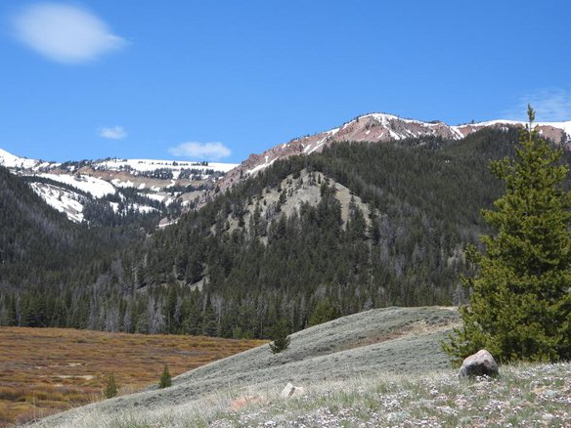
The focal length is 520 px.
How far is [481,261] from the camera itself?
2082cm

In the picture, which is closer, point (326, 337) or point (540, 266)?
point (540, 266)

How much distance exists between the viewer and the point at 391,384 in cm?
1353

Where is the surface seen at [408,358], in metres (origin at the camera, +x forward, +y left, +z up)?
(29.42, -6.86, -8.08)

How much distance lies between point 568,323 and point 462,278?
13.4 feet

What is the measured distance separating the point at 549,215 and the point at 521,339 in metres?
4.71

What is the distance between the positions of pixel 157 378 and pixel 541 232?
53.3 meters

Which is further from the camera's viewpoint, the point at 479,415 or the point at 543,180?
the point at 543,180

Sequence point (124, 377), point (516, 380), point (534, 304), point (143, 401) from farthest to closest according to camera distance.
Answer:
1. point (124, 377)
2. point (143, 401)
3. point (534, 304)
4. point (516, 380)

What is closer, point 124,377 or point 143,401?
point 143,401

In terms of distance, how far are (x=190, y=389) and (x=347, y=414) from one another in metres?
20.7

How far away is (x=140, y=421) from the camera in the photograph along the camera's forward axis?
13.4 m

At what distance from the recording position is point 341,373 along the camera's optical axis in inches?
981

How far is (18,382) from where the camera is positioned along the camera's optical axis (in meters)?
54.8

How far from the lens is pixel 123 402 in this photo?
1112 inches

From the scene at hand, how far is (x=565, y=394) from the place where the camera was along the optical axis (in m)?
10.9

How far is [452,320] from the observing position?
4380cm

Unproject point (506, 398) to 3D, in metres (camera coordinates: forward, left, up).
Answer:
(11.09, -4.66, -3.88)

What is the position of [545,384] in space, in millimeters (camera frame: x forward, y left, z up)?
(12079, -5939, -3906)

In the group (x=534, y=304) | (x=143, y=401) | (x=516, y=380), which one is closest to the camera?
(x=516, y=380)

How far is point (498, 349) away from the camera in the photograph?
19039 mm

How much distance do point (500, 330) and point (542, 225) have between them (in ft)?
13.8

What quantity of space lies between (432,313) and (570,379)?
36.3 metres
